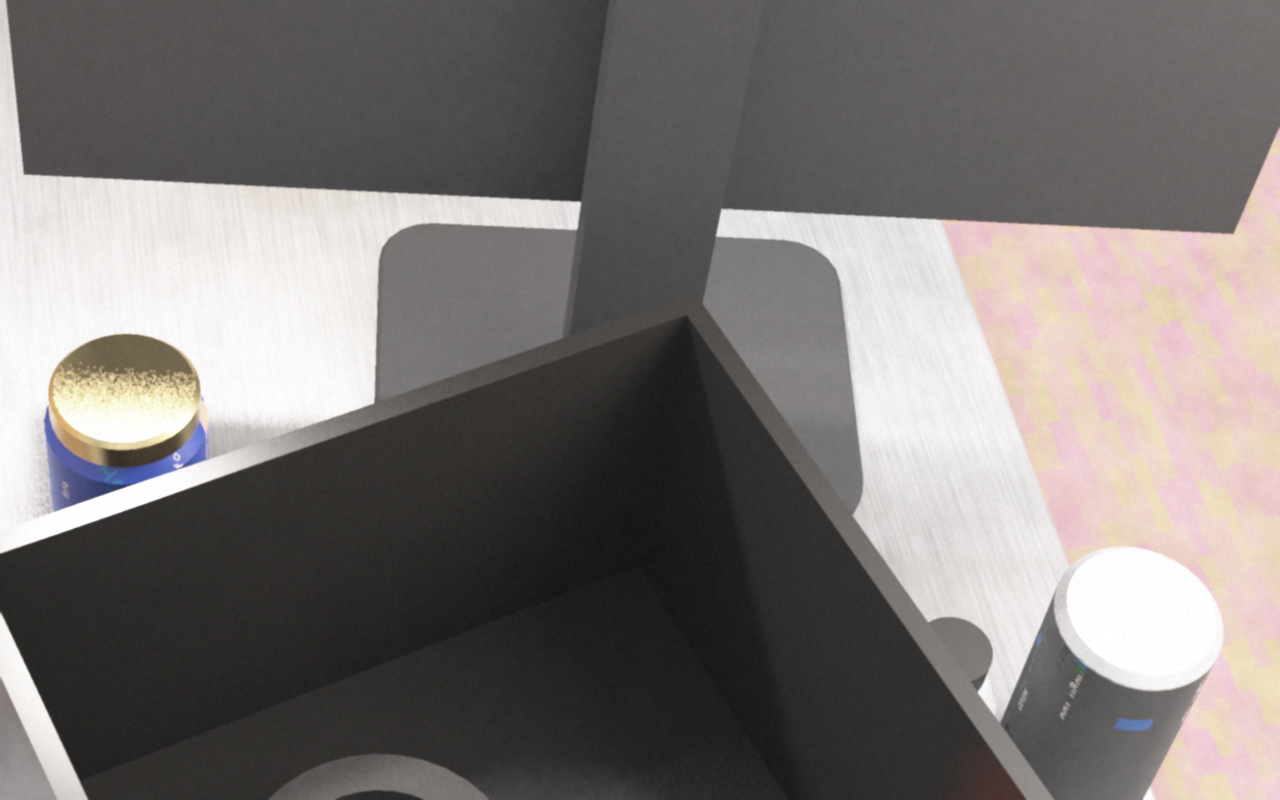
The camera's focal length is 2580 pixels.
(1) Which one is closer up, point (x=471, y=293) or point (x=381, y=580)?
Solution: point (x=381, y=580)
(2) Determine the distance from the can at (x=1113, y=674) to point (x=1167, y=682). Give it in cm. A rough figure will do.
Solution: 2
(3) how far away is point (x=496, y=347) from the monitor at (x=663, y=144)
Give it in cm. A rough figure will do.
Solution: 19
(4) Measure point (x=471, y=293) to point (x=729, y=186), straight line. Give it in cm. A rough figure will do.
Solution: 17
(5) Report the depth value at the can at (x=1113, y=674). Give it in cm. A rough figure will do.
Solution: 97
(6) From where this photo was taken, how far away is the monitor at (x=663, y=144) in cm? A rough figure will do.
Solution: 103
